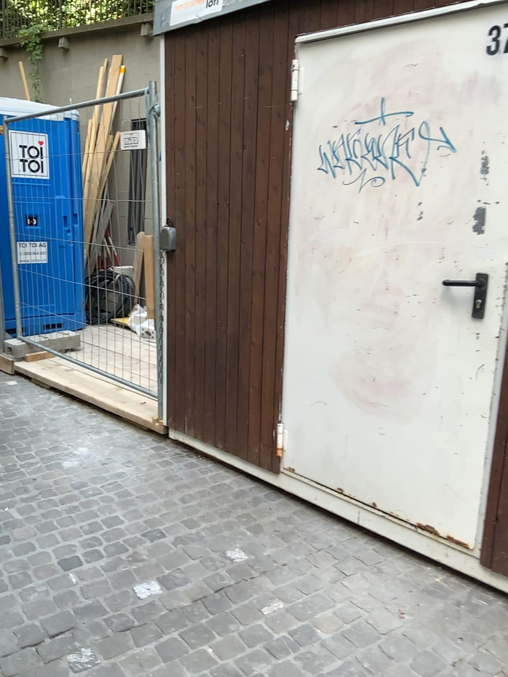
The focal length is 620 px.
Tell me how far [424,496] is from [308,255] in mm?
1148

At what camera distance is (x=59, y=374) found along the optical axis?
4.83 m

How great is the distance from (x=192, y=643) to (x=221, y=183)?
82.7 inches

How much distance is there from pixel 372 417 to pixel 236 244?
1.10 meters

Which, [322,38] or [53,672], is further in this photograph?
[322,38]

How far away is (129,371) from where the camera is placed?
185 inches

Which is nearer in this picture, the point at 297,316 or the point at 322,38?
the point at 322,38

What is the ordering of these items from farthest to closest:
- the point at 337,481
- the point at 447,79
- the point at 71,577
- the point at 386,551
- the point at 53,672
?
the point at 337,481, the point at 386,551, the point at 71,577, the point at 447,79, the point at 53,672

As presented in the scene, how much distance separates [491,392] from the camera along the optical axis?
227 centimetres

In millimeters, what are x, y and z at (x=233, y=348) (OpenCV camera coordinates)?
(-108, 53, 3226)

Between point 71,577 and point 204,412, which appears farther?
point 204,412

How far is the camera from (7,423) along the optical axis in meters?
4.02

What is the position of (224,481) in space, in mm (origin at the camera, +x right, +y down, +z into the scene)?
(-159, 774, 3328)

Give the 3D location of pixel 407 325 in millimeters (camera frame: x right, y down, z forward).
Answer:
(615, -53, 2485)

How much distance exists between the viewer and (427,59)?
228cm

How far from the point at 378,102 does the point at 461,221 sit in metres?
0.60

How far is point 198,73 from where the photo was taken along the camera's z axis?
3.15 meters

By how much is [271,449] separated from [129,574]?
0.96m

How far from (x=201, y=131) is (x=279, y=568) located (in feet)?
7.07

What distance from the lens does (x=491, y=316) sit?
2.24 m

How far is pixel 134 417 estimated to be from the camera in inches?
160

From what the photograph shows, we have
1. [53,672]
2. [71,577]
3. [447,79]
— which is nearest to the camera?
[53,672]

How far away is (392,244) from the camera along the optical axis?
8.14 feet
